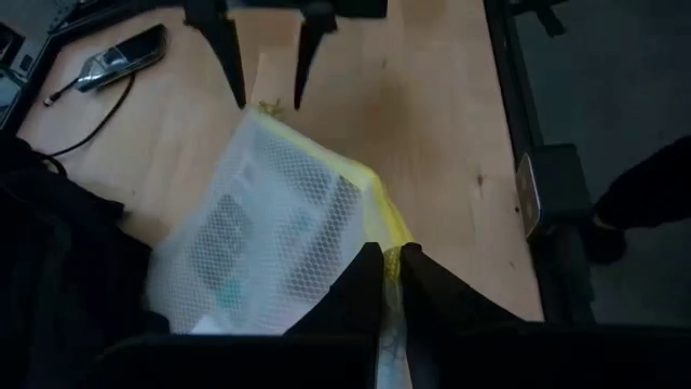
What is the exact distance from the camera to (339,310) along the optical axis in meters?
0.064

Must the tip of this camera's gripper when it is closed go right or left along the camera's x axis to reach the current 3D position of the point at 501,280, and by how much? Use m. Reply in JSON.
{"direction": "right", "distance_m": 0.091}

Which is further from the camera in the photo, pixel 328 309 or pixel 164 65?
pixel 164 65

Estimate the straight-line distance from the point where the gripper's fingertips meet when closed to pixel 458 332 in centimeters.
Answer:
5.5

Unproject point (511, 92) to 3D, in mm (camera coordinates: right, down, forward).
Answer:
(132, -86, 281)

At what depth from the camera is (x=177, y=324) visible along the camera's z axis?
0.288 m

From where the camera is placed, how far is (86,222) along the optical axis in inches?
12.11

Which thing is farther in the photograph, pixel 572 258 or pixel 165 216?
pixel 165 216

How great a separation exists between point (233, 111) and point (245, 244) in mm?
178

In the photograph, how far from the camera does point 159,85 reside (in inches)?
18.66

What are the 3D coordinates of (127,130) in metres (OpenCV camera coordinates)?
(-0.292, -0.090, 0.459)

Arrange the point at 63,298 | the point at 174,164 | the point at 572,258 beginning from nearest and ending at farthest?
the point at 572,258
the point at 63,298
the point at 174,164

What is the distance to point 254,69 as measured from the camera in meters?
0.414

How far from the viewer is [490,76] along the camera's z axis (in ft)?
0.970

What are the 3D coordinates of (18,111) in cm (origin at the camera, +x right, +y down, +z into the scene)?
(-55.4, -14.5, 58.2)

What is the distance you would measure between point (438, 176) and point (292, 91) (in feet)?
0.629

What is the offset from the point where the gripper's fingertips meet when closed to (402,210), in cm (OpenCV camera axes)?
(3.2, -1.0, 16.6)

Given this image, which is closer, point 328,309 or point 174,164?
point 328,309

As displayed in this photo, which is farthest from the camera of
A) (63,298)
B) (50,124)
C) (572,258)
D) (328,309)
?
(50,124)

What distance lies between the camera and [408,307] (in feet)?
0.266

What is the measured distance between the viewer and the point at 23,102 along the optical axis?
0.590m

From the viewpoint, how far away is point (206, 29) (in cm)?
25.8

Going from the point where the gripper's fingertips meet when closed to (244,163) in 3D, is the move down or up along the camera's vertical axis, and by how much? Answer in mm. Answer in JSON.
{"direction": "up", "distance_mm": 50}

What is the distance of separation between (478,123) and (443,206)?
0.077m

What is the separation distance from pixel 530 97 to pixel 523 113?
16 mm

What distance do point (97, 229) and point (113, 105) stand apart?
0.274 meters

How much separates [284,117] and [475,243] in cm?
22.7
